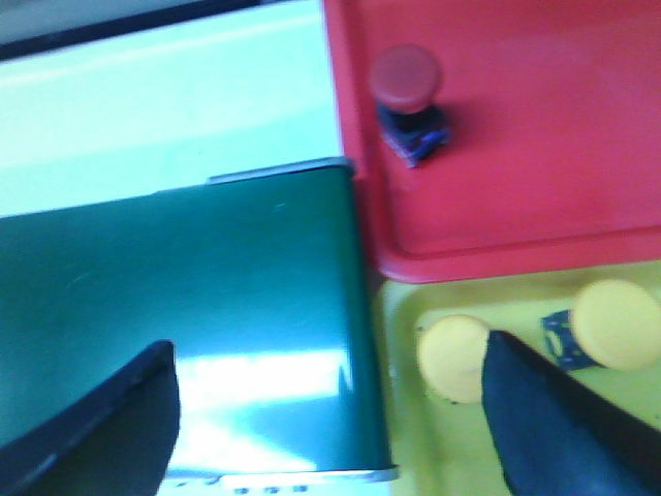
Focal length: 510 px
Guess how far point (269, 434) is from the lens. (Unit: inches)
About 9.4 in from the camera.
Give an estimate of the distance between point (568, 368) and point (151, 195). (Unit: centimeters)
That's roughly 24.0 cm.
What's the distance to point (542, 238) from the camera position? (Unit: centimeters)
Estimated at 30.3 cm.
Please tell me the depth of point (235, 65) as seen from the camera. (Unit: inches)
That's 15.2 in.
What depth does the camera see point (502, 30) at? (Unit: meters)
It's about 0.348 m away.
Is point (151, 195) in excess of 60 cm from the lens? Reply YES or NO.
NO.
